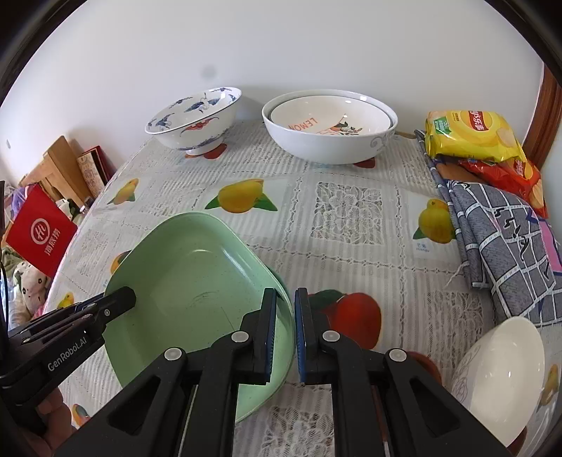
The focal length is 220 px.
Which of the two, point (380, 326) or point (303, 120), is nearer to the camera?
point (380, 326)

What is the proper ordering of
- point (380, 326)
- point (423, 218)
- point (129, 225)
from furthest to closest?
1. point (129, 225)
2. point (423, 218)
3. point (380, 326)

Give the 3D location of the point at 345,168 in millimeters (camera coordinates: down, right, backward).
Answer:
(-98, 83, -279)

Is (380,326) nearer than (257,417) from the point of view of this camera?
No

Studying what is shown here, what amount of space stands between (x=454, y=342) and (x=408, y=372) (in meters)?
0.157

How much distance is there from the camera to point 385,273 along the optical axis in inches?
7.52

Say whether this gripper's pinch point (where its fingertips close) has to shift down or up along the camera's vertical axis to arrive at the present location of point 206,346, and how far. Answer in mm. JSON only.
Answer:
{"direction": "down", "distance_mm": 40}

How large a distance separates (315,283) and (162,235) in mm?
137

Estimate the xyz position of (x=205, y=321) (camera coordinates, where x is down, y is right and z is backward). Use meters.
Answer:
(0.059, -0.058, -0.142)

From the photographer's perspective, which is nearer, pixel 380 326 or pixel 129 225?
pixel 380 326

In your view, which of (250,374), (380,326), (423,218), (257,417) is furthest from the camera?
(423,218)

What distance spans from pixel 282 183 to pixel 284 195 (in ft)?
0.064

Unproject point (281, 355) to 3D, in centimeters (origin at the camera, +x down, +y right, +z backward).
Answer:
(6.9, -0.2, -11.6)

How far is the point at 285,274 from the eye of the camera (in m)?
0.201

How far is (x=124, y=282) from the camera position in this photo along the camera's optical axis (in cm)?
13.9

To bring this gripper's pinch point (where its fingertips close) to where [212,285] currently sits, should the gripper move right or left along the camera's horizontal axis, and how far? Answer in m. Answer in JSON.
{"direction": "left", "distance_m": 0.054}

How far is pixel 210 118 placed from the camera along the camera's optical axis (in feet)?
0.864

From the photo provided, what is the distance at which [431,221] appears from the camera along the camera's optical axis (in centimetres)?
21.5

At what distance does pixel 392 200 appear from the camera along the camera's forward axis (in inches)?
9.24

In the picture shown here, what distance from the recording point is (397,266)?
0.634ft

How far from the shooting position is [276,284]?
0.112 metres

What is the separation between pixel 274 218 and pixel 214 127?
179 millimetres

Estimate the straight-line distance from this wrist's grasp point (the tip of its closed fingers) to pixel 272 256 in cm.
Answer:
8.8

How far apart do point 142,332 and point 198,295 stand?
0.064 metres

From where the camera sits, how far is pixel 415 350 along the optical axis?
146 millimetres

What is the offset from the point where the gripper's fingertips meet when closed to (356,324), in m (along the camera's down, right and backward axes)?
(0.036, 0.059, -0.039)

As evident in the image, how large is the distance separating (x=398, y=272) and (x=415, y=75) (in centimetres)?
36.4
